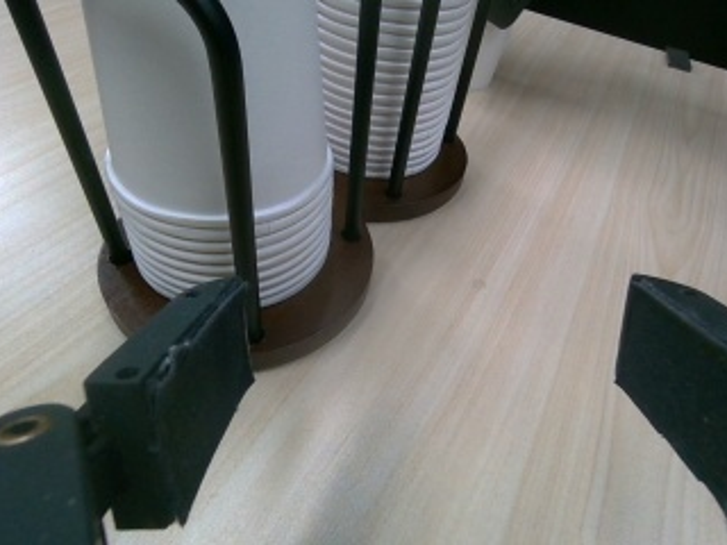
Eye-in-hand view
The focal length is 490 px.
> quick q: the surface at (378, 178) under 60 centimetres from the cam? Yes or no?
Yes.
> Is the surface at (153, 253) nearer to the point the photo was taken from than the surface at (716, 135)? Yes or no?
Yes.
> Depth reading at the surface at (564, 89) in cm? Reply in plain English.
About 37.4 centimetres.
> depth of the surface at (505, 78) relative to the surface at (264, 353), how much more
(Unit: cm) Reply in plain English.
The surface at (505, 78) sits 20.5 centimetres further back.
